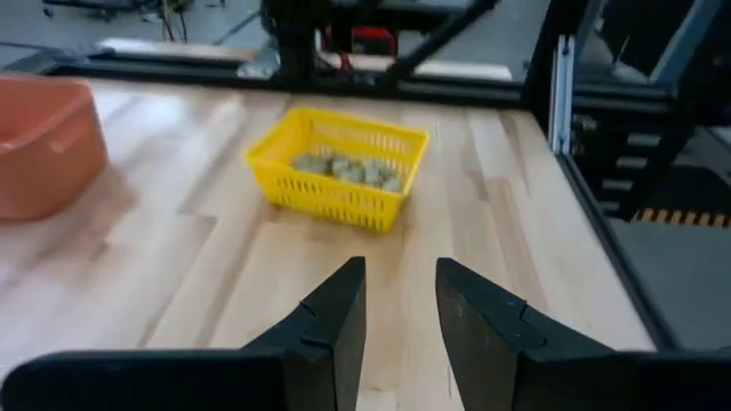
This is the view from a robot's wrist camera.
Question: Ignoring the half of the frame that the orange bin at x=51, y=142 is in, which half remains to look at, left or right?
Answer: right

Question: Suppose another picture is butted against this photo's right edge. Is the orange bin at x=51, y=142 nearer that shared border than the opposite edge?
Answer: no

